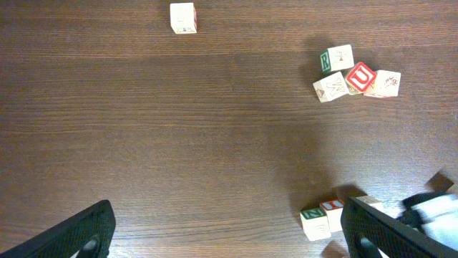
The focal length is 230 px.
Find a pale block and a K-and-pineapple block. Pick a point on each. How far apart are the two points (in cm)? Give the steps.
Pale block: at (313, 218), depth ≈ 31.1 cm
K-and-pineapple block: at (336, 56), depth ≈ 30.2 cm
Difference in the image plane ≈ 21.6 cm
Depth difference = 31.1 - 30.2 = 0.9 cm
Distance = sqrt(difference in the image plane^2 + depth difference^2) = sqrt(21.6^2 + 0.9^2) = 21.6 cm
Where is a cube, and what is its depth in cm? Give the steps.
Pixel: (183, 14)
Edge pixels: (170, 18), (196, 18)
Size in pixels = 196 - 170 = 26 px
Physical size ≈ 3.4 cm
Distance from the camera = focal length * physical size / size in pixels = 230 * 3.4 / 26 = 30.1 cm
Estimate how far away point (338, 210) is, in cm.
31.2
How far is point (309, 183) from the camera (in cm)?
34.0
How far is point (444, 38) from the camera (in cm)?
33.1
